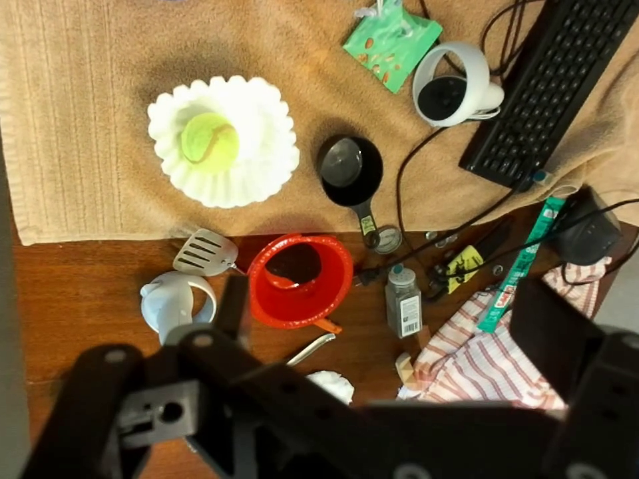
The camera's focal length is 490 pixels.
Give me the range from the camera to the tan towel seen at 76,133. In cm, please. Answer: It's about 50 cm away.
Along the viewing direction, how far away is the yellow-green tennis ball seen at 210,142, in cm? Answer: Looks like 50 cm.
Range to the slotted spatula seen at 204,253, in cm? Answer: I'd say 59 cm.
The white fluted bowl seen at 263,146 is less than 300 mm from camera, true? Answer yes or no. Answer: No
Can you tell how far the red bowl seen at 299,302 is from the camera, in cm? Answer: Looks like 68 cm.
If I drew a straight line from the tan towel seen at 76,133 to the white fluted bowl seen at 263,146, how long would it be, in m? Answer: approx 0.20 m
